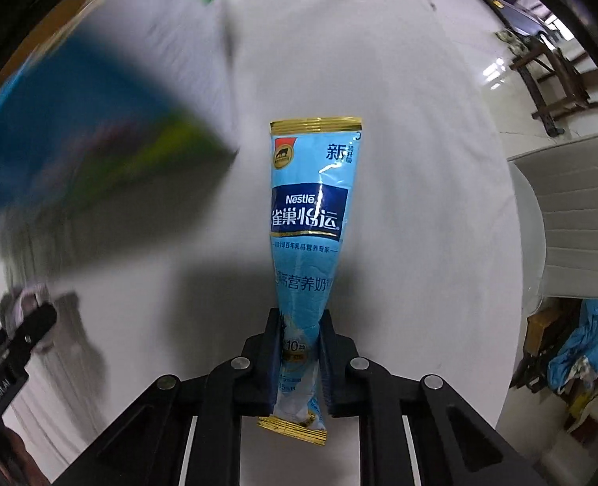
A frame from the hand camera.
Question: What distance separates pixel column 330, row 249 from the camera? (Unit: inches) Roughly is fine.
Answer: 4 inches.

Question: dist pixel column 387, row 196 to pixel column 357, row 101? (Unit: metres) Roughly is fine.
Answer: 0.06 metres.

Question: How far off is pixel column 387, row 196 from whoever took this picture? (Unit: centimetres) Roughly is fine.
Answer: 12 centimetres.

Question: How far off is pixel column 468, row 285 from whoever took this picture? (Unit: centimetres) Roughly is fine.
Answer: 11 centimetres.

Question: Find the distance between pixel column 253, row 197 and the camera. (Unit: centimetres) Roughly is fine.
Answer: 12 centimetres.

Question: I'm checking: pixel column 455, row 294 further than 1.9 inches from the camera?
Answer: Yes.

